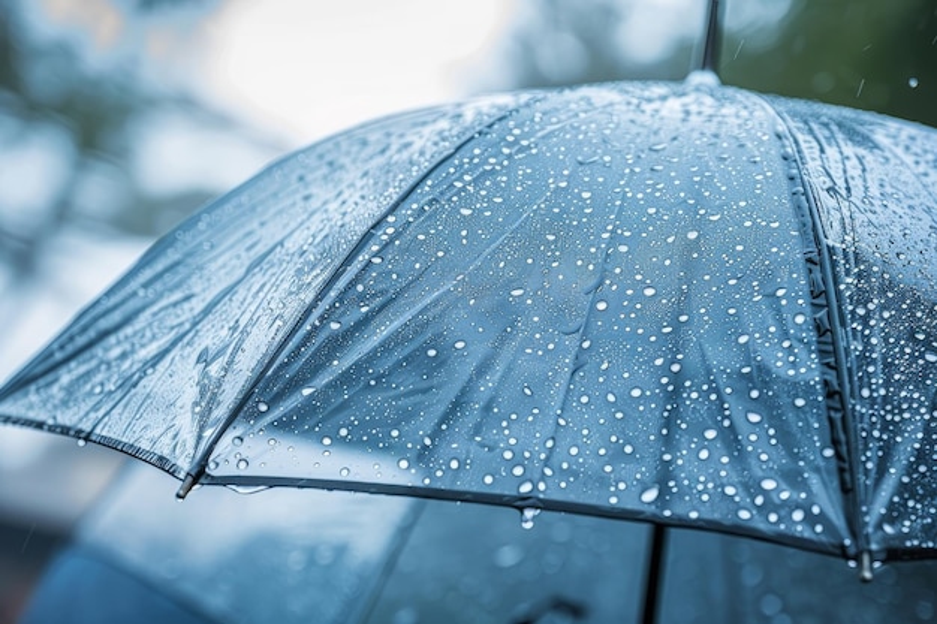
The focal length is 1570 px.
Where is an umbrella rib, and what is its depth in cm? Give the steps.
Position in the image: (828, 334)
Edges: (765, 101), (868, 576)
Apparent size = sqrt((868 - 765)^2 + (576 - 101)^2) = 486 px
True size ≈ 36.0 cm
Distance from the camera = focal length * true size / apparent size = 1570 * 36.0 / 486 = 116.3 cm
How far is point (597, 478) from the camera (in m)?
1.096
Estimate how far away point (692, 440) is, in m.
1.110
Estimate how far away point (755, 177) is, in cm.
131.0
